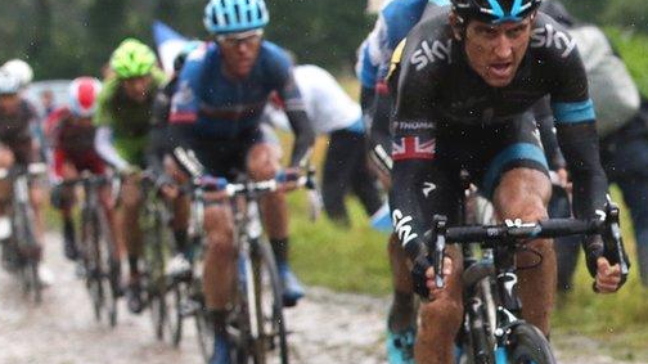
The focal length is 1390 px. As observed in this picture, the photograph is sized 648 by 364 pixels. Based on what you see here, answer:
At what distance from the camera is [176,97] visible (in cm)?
745

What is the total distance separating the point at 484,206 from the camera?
6.34m

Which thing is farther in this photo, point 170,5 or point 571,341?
point 170,5

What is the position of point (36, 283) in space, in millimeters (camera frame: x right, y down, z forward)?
(-2460, 870, 11957)

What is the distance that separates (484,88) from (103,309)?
681 cm

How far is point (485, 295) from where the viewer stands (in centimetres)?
501

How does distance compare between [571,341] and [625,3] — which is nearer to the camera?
[571,341]

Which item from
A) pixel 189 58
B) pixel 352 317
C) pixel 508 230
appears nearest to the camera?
pixel 508 230

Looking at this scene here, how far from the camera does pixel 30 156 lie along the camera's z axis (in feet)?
42.7

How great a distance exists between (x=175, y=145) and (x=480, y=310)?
292 cm

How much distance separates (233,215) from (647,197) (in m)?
2.80

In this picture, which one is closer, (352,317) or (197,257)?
(197,257)

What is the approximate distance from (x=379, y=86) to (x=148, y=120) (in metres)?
4.20

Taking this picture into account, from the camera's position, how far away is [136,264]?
10.2 metres

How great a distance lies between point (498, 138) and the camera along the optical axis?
5.04 metres

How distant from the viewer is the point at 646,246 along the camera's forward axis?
8.46 metres

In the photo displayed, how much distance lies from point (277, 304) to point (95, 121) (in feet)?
12.6

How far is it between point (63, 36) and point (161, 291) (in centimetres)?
4493

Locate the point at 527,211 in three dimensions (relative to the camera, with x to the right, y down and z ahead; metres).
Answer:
(0.69, 0.10, 4.67)

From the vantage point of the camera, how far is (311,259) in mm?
12526

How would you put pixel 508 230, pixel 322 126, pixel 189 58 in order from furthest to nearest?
1. pixel 322 126
2. pixel 189 58
3. pixel 508 230

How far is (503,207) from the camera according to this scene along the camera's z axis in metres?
4.78

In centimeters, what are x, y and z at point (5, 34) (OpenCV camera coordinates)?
(-1449, -673, 6350)
